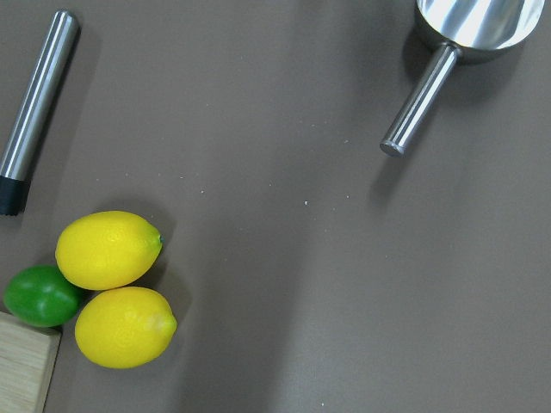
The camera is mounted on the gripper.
Along the viewing direction, how far away is the spot at (58, 300) in centimeters? ~34.4 cm
Estimate the real-world distance between the spot at (534, 37) and the spot at (191, 94). (in centimeters) ~30.6 cm
Distance of the spot at (97, 233) from the lens in centimeters? ~32.4 cm
Report the depth value at the spot at (436, 127). (in centimeters) ~34.5 cm
